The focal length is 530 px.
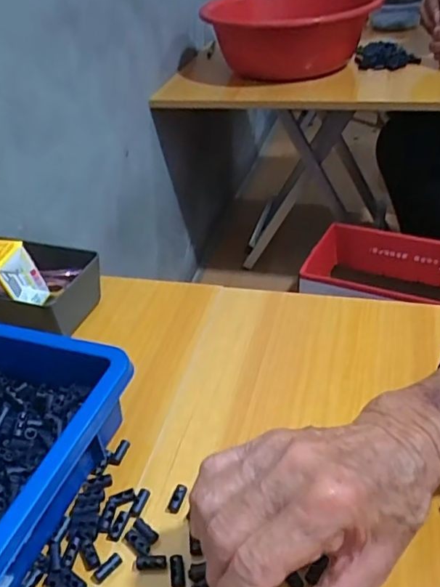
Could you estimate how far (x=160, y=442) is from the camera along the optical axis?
399 millimetres

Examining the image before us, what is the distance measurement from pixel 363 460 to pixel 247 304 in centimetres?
28.7

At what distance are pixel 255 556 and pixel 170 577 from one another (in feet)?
0.391

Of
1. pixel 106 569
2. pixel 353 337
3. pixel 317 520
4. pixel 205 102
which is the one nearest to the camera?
pixel 317 520

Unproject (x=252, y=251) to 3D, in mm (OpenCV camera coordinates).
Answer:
(82, -105, 1356)

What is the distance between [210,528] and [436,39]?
1.025 m

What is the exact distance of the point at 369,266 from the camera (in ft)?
3.844

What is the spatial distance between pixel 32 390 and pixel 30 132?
0.418m

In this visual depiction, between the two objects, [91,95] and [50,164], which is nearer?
[50,164]

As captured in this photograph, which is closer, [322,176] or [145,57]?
[145,57]

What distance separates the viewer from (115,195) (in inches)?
38.01

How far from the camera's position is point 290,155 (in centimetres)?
192.4

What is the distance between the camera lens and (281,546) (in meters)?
0.216

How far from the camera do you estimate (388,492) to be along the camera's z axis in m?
0.237

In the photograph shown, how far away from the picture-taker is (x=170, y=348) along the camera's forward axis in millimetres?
491

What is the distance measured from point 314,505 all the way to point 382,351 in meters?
0.258

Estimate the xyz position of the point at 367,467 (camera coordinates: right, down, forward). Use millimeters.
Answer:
(68, 81, 239)

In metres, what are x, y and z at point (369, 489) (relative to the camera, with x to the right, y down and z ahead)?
(0.066, 0.087, 0.228)

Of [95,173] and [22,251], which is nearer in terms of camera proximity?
[22,251]

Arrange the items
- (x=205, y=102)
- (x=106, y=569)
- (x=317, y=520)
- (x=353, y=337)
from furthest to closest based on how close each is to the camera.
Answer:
(x=205, y=102)
(x=353, y=337)
(x=106, y=569)
(x=317, y=520)

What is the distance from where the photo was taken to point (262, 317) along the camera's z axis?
50.5cm

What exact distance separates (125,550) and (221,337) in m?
0.213

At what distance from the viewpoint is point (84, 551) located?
327 mm
